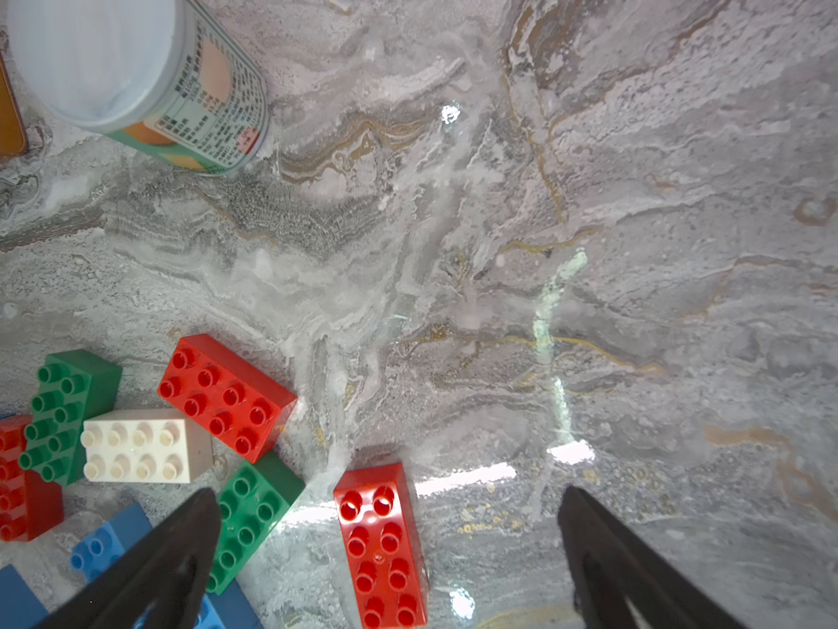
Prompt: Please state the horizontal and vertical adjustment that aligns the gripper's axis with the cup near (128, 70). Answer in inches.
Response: 3.6 in left / 4.0 in up

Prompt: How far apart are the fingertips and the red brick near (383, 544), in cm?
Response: 8.2 cm

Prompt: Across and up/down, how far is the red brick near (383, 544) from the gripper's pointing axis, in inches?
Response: 0.1 in left / 2.9 in down

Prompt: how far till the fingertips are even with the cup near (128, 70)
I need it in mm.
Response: 80 mm

